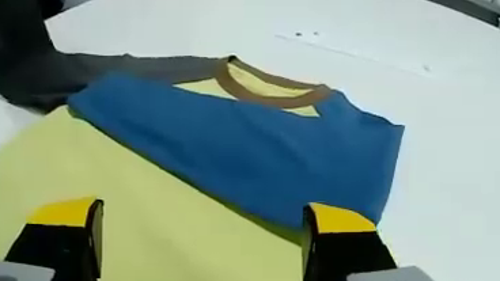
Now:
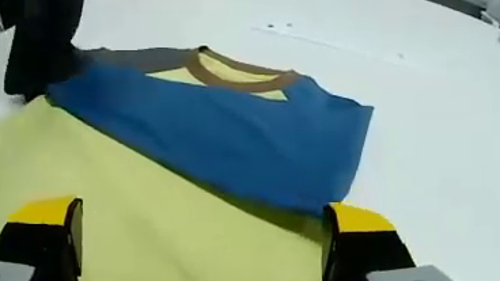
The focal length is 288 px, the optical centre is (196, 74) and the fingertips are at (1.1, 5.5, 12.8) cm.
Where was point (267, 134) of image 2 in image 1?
[297, 151]
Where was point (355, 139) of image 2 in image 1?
[387, 158]
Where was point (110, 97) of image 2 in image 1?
[135, 109]
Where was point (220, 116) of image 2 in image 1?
[249, 131]
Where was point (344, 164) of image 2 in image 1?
[376, 185]
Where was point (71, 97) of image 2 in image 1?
[93, 108]
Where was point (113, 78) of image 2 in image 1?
[138, 88]
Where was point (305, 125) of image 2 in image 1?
[336, 143]
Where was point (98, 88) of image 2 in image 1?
[122, 100]
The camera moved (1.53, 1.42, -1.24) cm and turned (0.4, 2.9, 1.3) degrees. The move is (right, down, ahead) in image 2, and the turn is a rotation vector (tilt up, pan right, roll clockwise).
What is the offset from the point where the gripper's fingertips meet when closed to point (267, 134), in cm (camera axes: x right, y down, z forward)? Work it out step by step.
Same point in image 1: (297, 151)
Lens distortion: too large to triangulate
Depth by eye ≈ 24.5 cm
Right of the camera ≈ 6.3 cm
Down from the camera ≈ 5.3 cm
Offset = (right, down, depth) − fingertips = (6.3, 5.3, 24.5) − (1.1, 5.5, 12.8) = (5.2, -0.2, 11.7) cm
If I closed now, would that point be between the fingertips? no
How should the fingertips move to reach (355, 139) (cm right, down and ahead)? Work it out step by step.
Same point in image 1: (387, 158)
Lens distortion: too large to triangulate
Depth by eye ≈ 22.1 cm
Right of the camera ≈ 14.0 cm
Down from the camera ≈ 5.7 cm
Offset = (right, down, depth) − fingertips = (14.0, 5.7, 22.1) − (1.1, 5.5, 12.8) = (12.9, 0.2, 9.3) cm
If I closed now, would that point be between the fingertips? no
